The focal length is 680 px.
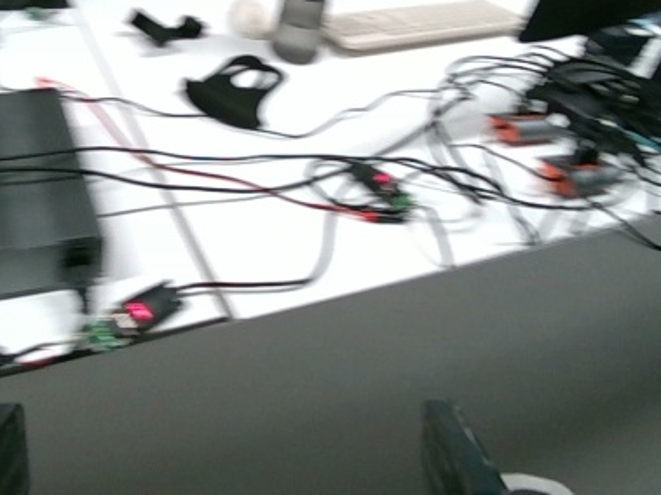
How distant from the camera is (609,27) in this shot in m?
0.940

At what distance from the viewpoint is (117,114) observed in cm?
79.0

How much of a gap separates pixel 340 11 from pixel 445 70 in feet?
0.713

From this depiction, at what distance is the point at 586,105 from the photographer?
3.279 ft

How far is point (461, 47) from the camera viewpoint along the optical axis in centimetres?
115.5

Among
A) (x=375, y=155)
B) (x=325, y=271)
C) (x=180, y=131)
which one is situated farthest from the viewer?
(x=375, y=155)

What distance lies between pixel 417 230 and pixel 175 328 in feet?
1.000

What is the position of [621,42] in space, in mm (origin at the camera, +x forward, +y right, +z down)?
(1154, 488, -346)

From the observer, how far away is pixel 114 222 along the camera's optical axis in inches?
25.96

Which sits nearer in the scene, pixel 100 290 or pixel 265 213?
pixel 100 290

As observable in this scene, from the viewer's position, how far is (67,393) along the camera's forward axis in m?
0.512

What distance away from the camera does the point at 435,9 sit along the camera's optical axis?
3.974 ft

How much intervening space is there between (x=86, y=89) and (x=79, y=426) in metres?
0.472

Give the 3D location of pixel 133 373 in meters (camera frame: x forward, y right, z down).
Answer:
(0.539, -0.158, 0.101)

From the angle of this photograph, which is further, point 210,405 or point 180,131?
point 180,131

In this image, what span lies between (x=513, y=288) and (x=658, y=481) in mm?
214

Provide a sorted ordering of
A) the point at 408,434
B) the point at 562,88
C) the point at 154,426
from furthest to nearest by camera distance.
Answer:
the point at 562,88 > the point at 408,434 > the point at 154,426

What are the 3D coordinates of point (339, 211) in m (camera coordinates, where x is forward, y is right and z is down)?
(0.755, 0.008, -0.041)

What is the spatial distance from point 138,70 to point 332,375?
1.696 ft

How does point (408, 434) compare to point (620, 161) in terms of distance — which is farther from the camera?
point (620, 161)

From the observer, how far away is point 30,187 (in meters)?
0.582

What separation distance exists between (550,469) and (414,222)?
298 millimetres

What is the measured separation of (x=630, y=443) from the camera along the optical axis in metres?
0.614
